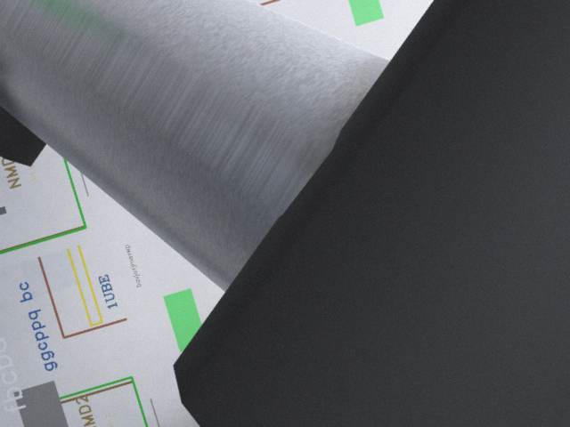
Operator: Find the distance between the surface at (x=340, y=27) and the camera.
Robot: Around 23.7 in.
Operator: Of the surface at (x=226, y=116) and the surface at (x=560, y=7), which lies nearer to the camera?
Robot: The surface at (x=560, y=7).
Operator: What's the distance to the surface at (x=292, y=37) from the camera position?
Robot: Around 9.5 in.
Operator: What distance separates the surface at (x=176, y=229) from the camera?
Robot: Around 9.6 in.
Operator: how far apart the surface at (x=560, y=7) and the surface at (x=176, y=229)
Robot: Around 4.6 in.
